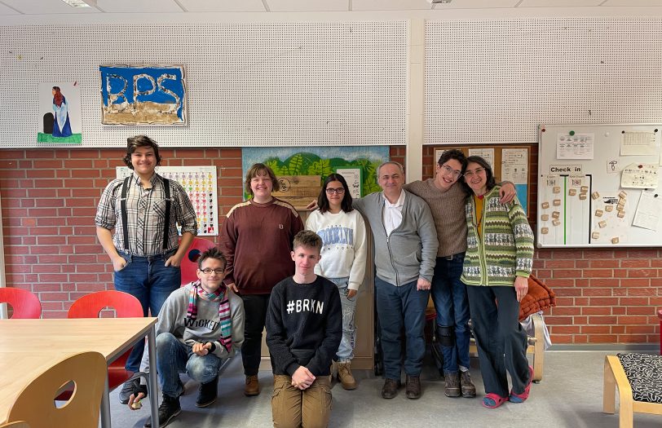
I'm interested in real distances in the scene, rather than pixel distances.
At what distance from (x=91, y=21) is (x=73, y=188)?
1393 millimetres

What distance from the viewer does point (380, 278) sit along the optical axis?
2928 mm

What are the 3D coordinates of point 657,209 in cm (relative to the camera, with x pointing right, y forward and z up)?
(271, 348, 3)

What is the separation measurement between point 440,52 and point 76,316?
10.6 feet

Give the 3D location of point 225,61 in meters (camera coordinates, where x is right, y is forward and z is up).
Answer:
(-0.87, 3.47, 1.26)

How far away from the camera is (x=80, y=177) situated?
11.7ft

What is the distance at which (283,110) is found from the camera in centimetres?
351

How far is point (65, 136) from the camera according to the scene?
3.52 m

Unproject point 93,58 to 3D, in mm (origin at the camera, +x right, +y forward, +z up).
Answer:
(-1977, 3490, 1296)

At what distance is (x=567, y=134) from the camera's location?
11.4 feet

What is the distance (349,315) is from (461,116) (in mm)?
1897

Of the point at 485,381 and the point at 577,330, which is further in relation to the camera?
the point at 577,330

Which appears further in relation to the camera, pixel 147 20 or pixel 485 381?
pixel 147 20

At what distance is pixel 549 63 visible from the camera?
3459 mm

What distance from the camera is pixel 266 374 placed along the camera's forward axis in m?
3.21

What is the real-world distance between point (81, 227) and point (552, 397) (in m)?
3.88

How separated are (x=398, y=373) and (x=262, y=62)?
264cm

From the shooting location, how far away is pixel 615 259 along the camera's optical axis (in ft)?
11.7

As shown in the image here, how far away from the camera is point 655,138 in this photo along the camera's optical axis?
346 centimetres

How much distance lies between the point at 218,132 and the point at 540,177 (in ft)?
8.92

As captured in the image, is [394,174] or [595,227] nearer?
[394,174]
